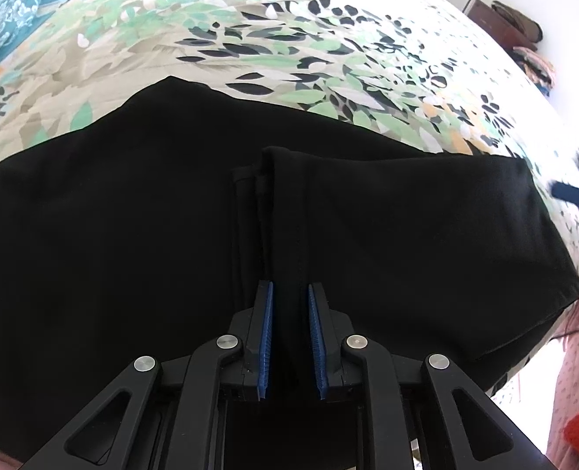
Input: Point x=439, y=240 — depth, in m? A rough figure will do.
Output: approximately 0.15 m
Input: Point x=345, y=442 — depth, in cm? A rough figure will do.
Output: approximately 11 cm
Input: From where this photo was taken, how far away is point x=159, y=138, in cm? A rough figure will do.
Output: approximately 15 cm
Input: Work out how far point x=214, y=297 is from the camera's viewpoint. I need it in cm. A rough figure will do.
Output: approximately 12 cm
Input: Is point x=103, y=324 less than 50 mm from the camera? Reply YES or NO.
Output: NO
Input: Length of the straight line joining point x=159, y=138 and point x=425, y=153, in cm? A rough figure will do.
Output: approximately 20 cm
